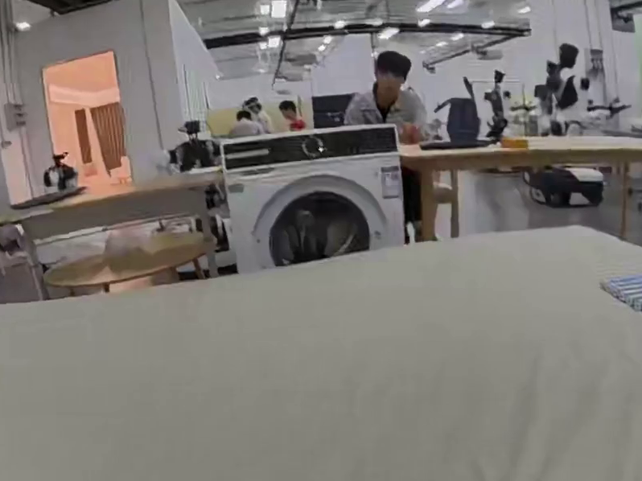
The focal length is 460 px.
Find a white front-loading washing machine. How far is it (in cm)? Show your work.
Pixel: (306, 193)
Edge pixels: (228, 207), (400, 184)
Span in the image = sqrt((400 - 228)^2 + (207 - 184)^2) = 174 px
Physical span: about 57.7 cm
Depth = focal length * physical span / span in the image = 460 * 57.7 / 174 = 152.5 cm
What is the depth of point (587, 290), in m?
0.674
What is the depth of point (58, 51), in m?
5.307
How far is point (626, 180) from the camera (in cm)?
216.5
